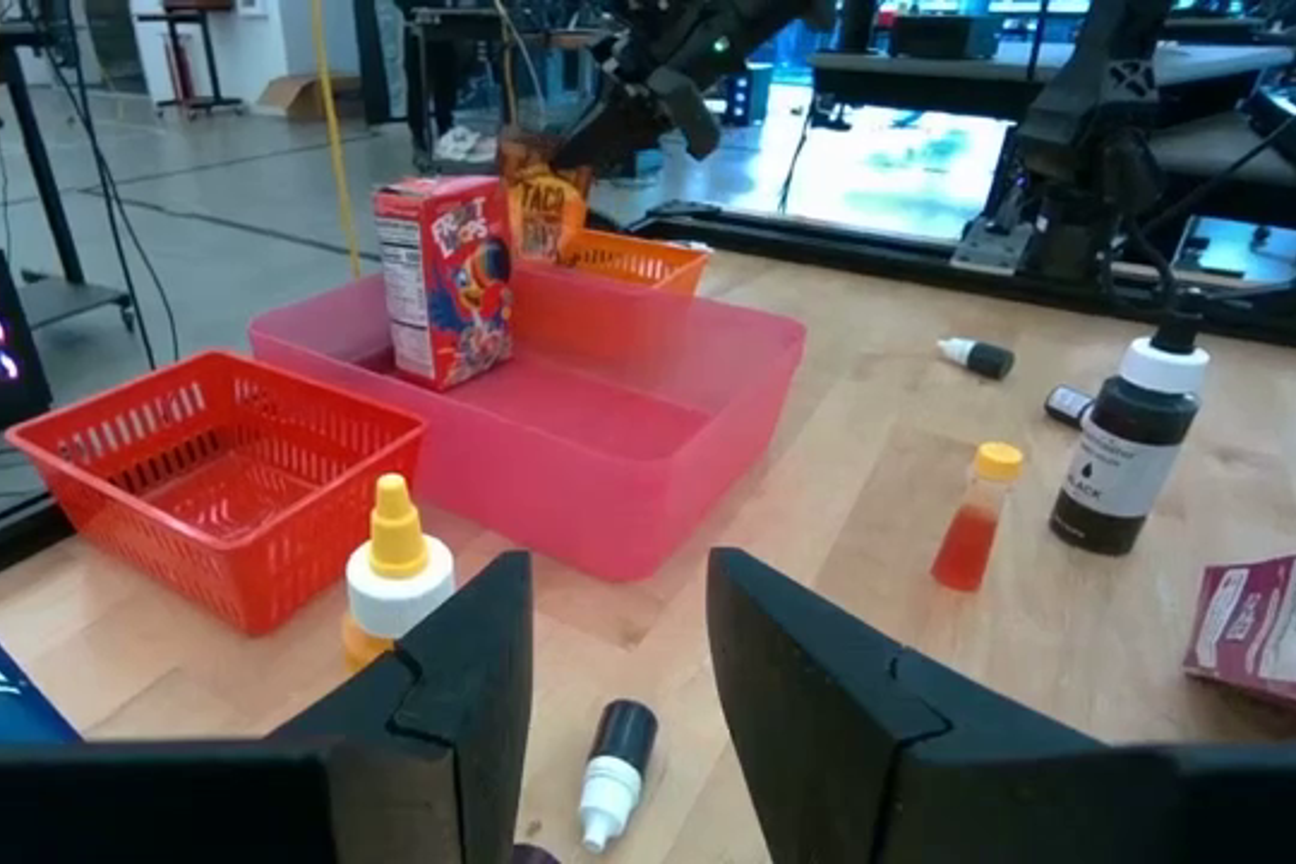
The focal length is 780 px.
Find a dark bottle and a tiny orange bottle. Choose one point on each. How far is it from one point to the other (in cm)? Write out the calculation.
Dark bottle: at (1143, 416), depth ≈ 32.0 cm
Tiny orange bottle: at (961, 560), depth ≈ 32.7 cm
Difference in the image plane ≈ 9.5 cm
Depth difference = 32.7 - 32.0 = 0.7 cm
Total distance = sqrt(difference in the image plane^2 + depth difference^2) = sqrt(9.5^2 + 0.7^2) = 9.5 cm
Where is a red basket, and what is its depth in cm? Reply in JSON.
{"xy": [214, 464], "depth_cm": 40.8}
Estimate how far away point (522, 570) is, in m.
0.097
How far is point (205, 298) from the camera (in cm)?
289.1
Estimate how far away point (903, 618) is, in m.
0.317
